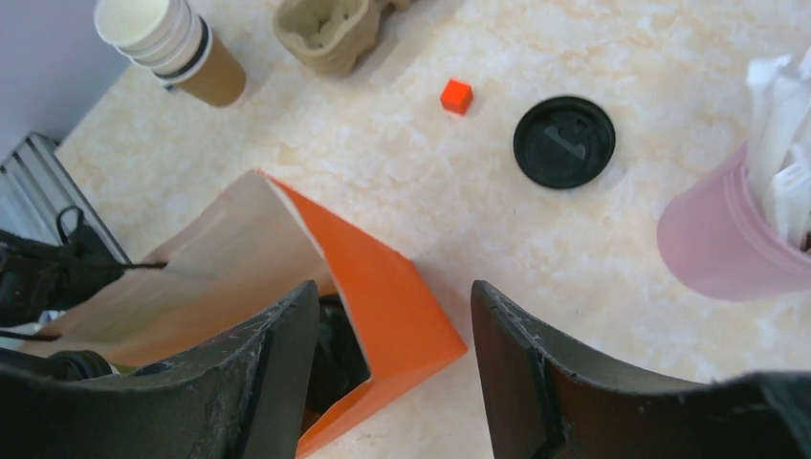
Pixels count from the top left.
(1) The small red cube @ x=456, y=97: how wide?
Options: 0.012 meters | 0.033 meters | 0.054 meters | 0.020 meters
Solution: 0.033 meters
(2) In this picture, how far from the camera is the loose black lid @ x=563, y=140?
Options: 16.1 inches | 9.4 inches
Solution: 16.1 inches
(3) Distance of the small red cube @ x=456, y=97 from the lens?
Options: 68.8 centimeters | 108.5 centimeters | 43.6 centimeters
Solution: 43.6 centimeters
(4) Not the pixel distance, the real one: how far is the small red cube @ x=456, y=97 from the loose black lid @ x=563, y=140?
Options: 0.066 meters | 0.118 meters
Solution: 0.118 meters
